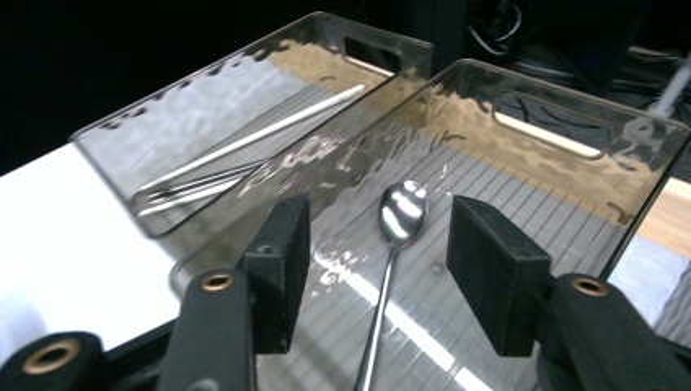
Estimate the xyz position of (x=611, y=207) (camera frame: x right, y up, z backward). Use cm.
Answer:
(19.2, -0.9, -25.3)

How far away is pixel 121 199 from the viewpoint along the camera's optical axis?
23.1 centimetres

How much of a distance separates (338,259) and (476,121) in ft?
0.547

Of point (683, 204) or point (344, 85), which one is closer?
point (683, 204)

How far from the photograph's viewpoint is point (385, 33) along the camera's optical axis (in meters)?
0.325

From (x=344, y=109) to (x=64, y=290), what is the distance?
10.02 inches

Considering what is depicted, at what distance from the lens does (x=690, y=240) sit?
234mm

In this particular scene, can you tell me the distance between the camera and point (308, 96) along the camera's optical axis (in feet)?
1.321

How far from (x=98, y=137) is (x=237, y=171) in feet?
0.368

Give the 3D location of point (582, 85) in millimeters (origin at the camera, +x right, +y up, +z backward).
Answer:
(951, 441, -1408)

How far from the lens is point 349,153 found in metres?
0.245

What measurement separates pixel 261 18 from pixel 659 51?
1606mm

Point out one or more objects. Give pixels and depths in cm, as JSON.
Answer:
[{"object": "metal spoon", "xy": [403, 212], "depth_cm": 24.8}]

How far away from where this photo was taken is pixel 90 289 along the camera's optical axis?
0.880 ft

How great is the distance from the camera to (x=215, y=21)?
0.795m

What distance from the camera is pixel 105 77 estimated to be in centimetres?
59.6

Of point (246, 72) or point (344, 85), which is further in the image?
point (344, 85)

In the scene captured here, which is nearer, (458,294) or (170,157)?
(458,294)
